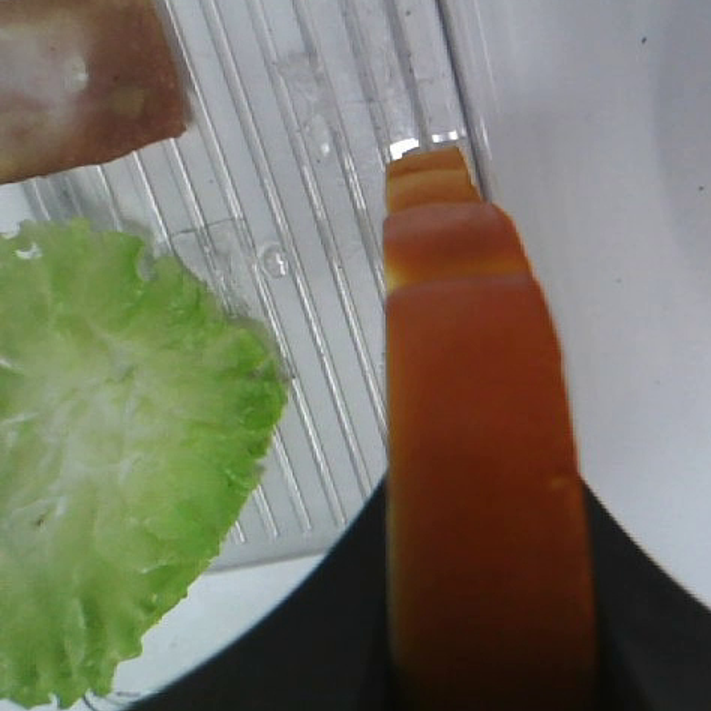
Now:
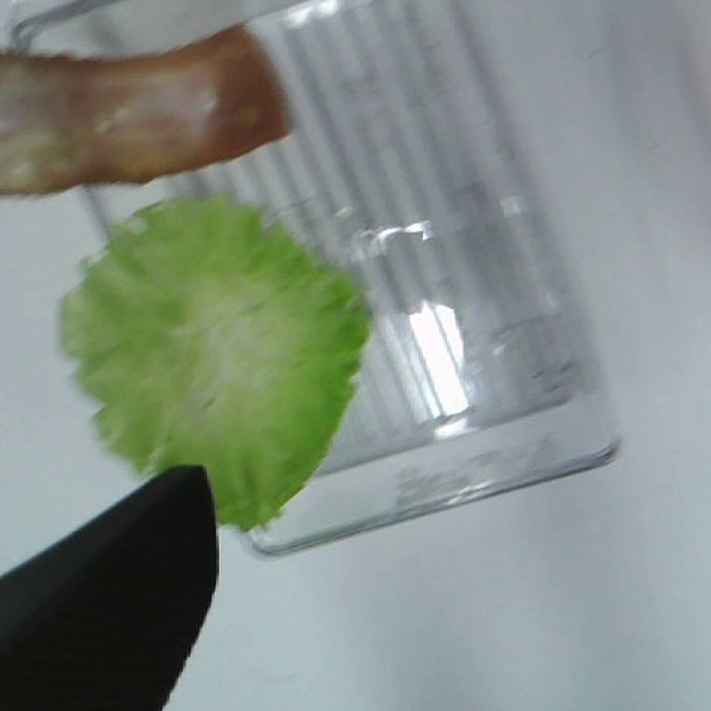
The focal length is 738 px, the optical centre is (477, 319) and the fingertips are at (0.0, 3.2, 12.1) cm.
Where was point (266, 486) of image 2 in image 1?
[120, 617]
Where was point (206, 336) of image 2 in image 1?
[45, 423]
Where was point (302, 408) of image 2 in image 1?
[187, 500]
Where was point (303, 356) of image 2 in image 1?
[192, 434]
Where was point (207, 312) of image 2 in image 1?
[50, 388]
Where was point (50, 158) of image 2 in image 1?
out of view
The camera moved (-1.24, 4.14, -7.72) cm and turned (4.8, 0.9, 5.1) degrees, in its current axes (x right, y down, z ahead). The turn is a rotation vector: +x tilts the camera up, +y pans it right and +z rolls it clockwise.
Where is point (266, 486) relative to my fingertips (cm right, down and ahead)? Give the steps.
Same point in image 1: (120, 617)
Lens distortion: small
Without the rotation = (120, 617) rotated by (-4.8, -0.9, -5.1) degrees = (123, 727)
Shift in y = 727 - 486 = 241 px
Pixels from centre = 727 - 319 = 408 px
Depth = (focal length * move down - pixels from centre * move ahead) / shift = (738 * 4.14 - 408 * (-7.72)) / 241 = (3055.32 - (-3149.76)) / 241 = 6205.08 / 241 = 25.7 cm
Right of the camera = (x - centre x) * depth / focal length = (266 - 477) * 25.7 / 738 = -7.3 cm
Down from the camera = (y - centre y) * depth / focal length = (486 - 319) * 25.7 / 738 = 5.8 cm
Offset = (right, down, depth) - fingertips = (-7.3, 5.8, 25.7) - (0.0, 3.2, 12.1) = (-7.3, 2.6, 13.6) cm
Between the fingers? no
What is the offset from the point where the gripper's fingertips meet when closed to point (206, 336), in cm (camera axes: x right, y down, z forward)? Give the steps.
Same point in image 1: (45, 423)
Lens distortion: small
Without the rotation = (45, 423) rotated by (-4.8, -0.9, -5.1) degrees = (35, 528)
Shift in y = 528 - 336 = 192 px
Pixels from centre = 528 - 319 = 209 px
Depth = (focal length * move down - pixels from centre * move ahead) / shift = (738 * 4.14 - 209 * (-7.72)) / 192 = (3055.32 - (-1613.48)) / 192 = 4668.8 / 192 = 24.3 cm
Right of the camera = (x - centre x) * depth / focal length = (206 - 477) * 24.3 / 738 = -8.9 cm
Down from the camera = (y - centre y) * depth / focal length = (336 - 319) * 24.3 / 738 = 0.6 cm
Offset = (right, down, depth) - fingertips = (-8.9, 0.6, 24.3) - (0.0, 3.2, 12.1) = (-8.9, -2.6, 12.2) cm
Between the fingers? no
